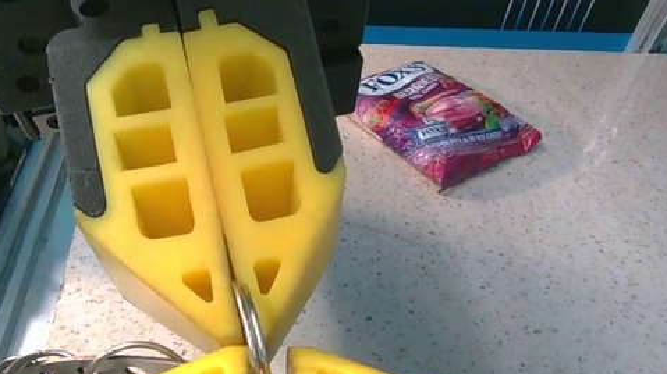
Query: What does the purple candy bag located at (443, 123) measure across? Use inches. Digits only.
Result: 5.7
